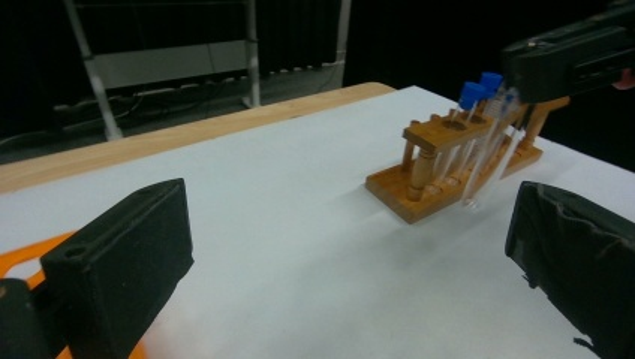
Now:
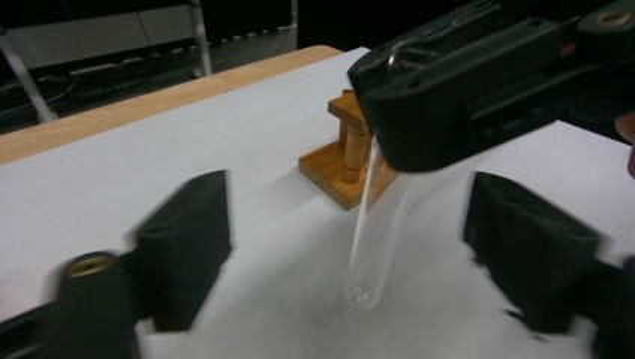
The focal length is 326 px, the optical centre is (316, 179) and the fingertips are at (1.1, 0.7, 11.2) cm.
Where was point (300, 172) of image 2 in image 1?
[366, 189]
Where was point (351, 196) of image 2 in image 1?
[414, 212]
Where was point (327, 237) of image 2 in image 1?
[389, 246]
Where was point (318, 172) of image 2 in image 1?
[384, 189]
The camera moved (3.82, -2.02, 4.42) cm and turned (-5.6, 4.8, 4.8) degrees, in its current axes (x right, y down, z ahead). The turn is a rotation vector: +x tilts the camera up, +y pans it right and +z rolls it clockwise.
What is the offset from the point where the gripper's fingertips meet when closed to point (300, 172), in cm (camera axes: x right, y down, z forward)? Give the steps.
Match in image 1: (366, 189)
Lens distortion: small
With the camera's turn undone = (366, 189) rotated by (5.6, -4.8, -4.8) degrees = (338, 154)
Disparity in x = 338 − 300 = 38 px
Pixels from centre = 338 − 316 = 22 px
Depth = (focal length × move right − pixels from centre × move ahead) ÷ disparity = (326 × 3.82 − 22 × 4.42) ÷ 38 = (1245.32 − 97.24) ÷ 38 = 1148.08 ÷ 38 = 30.2 cm
Right of the camera = (x − centre x) × depth ÷ focal length = (300 − 316) × 30.2 ÷ 326 = -1.5 cm
Down from the camera = (y − centre y) × depth ÷ focal length = (172 − 179) × 30.2 ÷ 326 = -0.6 cm
From the fingertips = (right, down, depth) − fingertips = (-1.5, -0.6, 30.2) − (1.1, 0.7, 11.2) = (-2.6, -1.3, 19.0) cm
Between the fingers? no
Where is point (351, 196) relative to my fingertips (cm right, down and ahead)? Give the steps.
Match in image 1: (414, 212)
Lens distortion: small
With the camera's turn undone = (414, 212) rotated by (5.6, -4.8, -4.8) degrees = (386, 173)
Disparity in x = 386 − 351 = 35 px
Pixels from centre = 386 − 316 = 70 px
Depth = (focal length × move right − pixels from centre × move ahead) ÷ disparity = (326 × 3.82 − 70 × 4.42) ÷ 35 = (1245.32 − 309.4) ÷ 35 = 935.92 ÷ 35 = 26.7 cm
Right of the camera = (x − centre x) × depth ÷ focal length = (351 − 316) × 26.7 ÷ 326 = 2.9 cm
Down from the camera = (y − centre y) × depth ÷ focal length = (196 − 179) × 26.7 ÷ 326 = 1.4 cm
From the fingertips = (right, down, depth) − fingertips = (2.9, 1.4, 26.7) − (1.1, 0.7, 11.2) = (1.8, 0.7, 15.5) cm
Between the fingers? no
